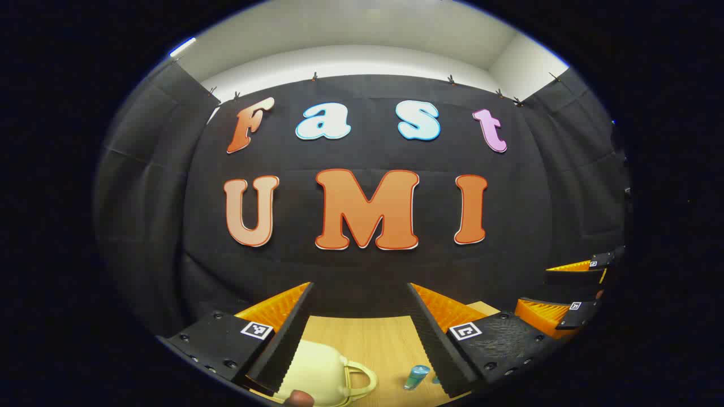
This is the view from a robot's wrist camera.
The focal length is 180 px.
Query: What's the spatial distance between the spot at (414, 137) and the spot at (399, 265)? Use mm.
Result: It's about 626 millimetres.
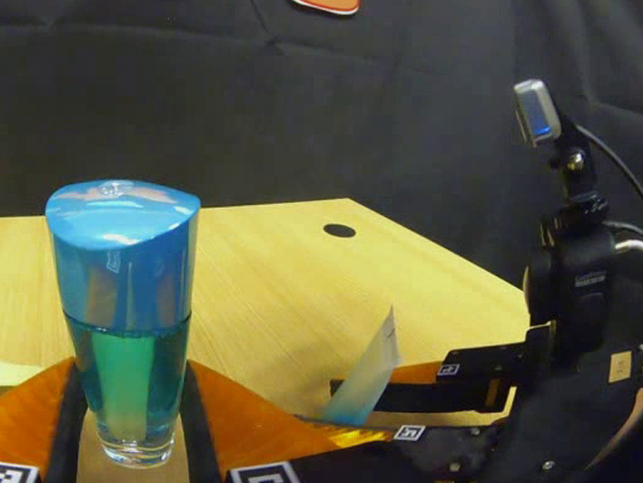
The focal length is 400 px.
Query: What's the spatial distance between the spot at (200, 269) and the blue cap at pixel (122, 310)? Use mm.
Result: It's about 416 millimetres.
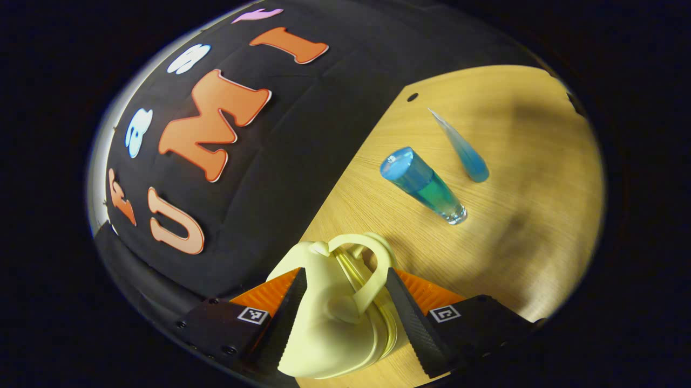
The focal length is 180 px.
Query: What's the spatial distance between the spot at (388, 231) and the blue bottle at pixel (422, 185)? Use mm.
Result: It's about 197 millimetres.
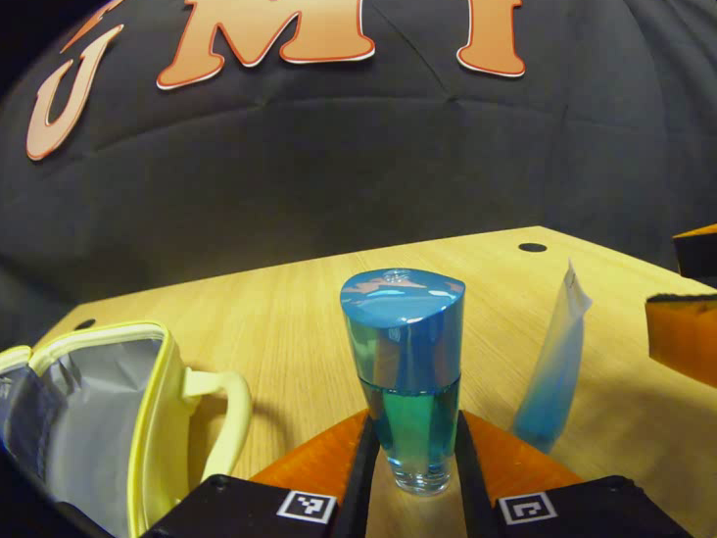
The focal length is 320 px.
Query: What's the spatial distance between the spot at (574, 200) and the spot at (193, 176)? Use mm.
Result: It's about 878 millimetres.
